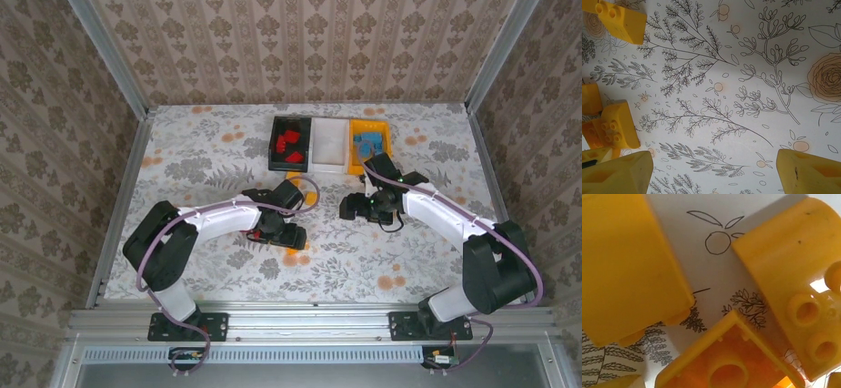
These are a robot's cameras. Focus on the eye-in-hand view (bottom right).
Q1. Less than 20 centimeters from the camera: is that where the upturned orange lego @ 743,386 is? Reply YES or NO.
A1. YES.

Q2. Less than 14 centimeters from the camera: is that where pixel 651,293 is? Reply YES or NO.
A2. YES.

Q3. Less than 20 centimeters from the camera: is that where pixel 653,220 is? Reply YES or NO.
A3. YES.

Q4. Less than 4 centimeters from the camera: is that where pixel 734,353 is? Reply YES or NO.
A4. NO.

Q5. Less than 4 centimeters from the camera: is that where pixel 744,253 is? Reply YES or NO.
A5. NO.

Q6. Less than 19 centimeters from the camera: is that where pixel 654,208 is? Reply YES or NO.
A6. YES.

